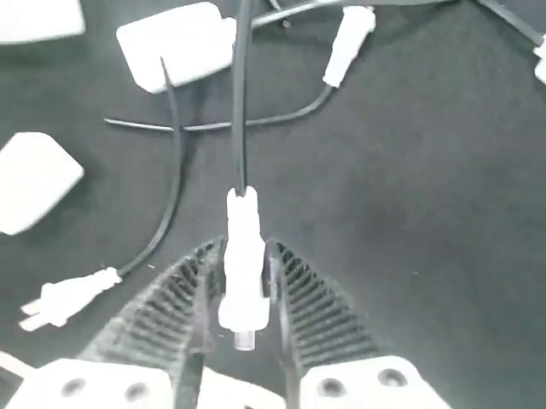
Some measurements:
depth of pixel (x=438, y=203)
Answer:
Close to 225 millimetres.
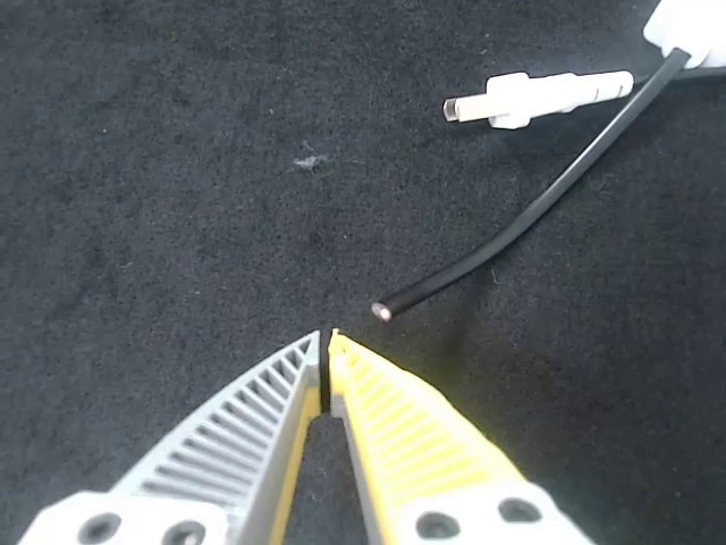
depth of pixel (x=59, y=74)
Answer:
Close to 178 millimetres.
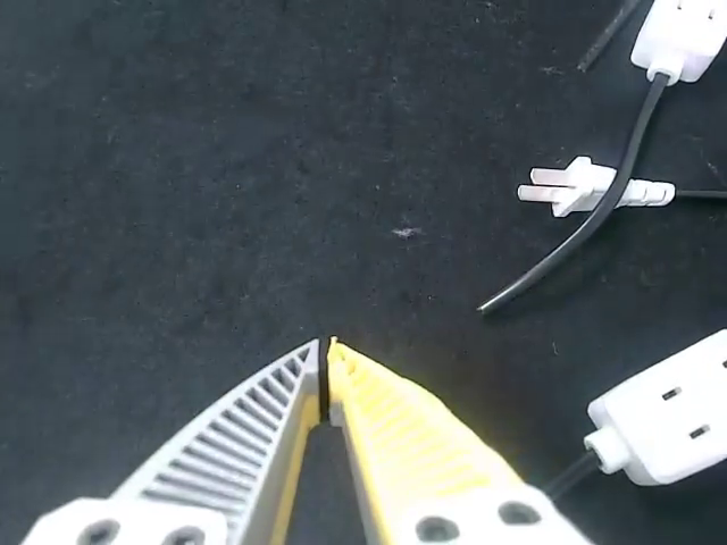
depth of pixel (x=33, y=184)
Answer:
Close to 218 millimetres.
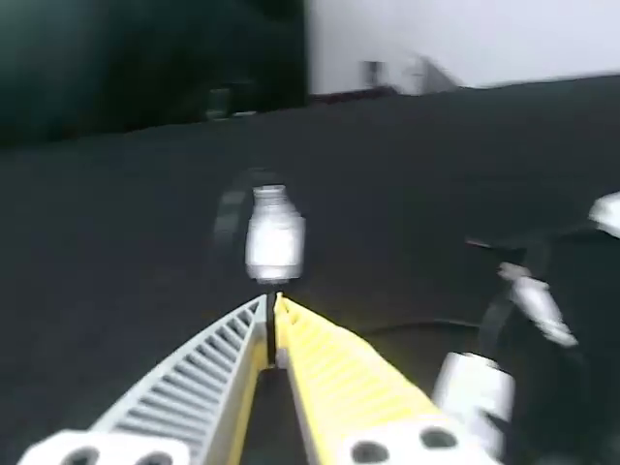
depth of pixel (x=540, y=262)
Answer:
Close to 314 millimetres.
